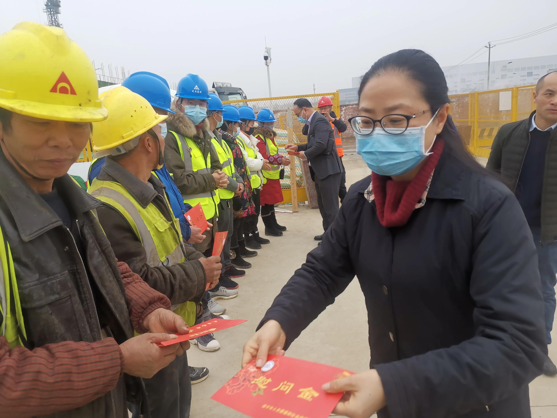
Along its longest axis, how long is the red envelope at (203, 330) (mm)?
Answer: At its longest, the red envelope at (203, 330) measures roughly 171 millimetres.
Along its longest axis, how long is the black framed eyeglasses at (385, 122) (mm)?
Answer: At its longest, the black framed eyeglasses at (385, 122) measures roughly 148 millimetres.
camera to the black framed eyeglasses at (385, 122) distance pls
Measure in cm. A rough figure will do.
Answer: Seen from the camera, the black framed eyeglasses at (385, 122) lies at a depth of 85 centimetres.
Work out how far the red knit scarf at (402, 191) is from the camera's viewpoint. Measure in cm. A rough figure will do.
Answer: Seen from the camera, the red knit scarf at (402, 191) lies at a depth of 86 centimetres.
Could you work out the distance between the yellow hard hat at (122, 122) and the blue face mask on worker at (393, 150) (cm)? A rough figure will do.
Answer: Straight-line distance, the yellow hard hat at (122, 122) to the blue face mask on worker at (393, 150): 67 centimetres.
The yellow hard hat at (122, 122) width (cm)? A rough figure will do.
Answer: The span of the yellow hard hat at (122, 122) from edge to edge is 19 centimetres.
